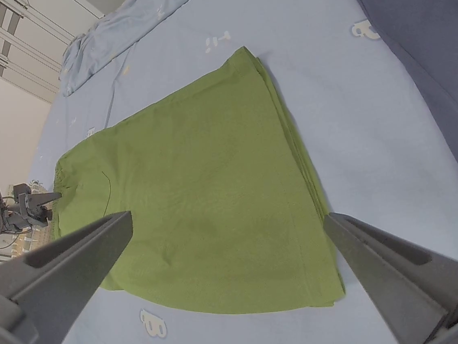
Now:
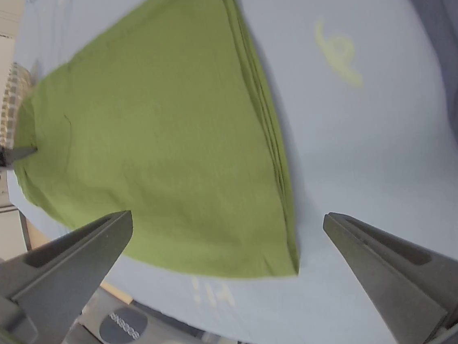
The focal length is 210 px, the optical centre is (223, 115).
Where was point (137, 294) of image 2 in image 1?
out of view
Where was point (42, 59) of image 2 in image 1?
hidden
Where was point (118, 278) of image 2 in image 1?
out of view
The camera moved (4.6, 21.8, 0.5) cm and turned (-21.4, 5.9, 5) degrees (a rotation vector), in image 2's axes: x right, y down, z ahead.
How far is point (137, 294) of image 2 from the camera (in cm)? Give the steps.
In image 1: out of view, so can't triangulate
Depth by eye: about 20.9 cm
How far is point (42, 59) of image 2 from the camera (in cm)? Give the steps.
In image 1: hidden, so can't triangulate
Depth by eye: about 44.7 cm
